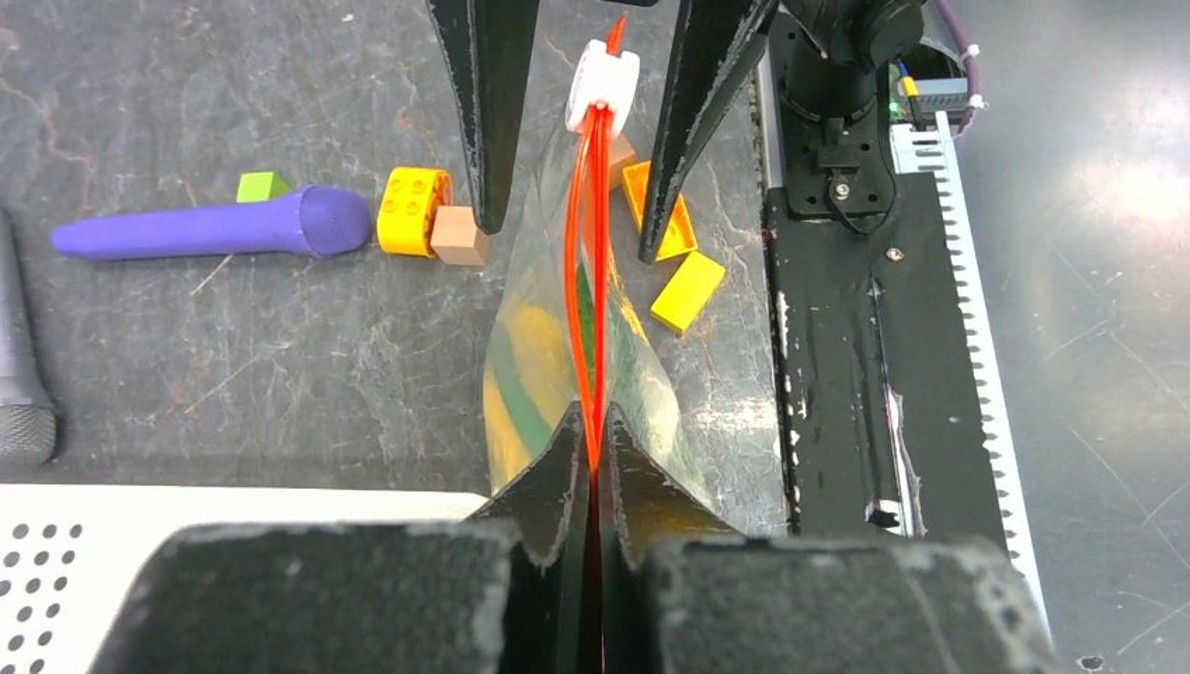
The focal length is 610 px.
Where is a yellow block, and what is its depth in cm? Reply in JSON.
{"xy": [692, 287], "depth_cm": 39.0}
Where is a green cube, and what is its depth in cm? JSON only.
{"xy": [261, 186], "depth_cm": 43.1}
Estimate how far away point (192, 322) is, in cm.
43.0
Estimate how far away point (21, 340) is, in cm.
41.5
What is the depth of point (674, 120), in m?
0.146
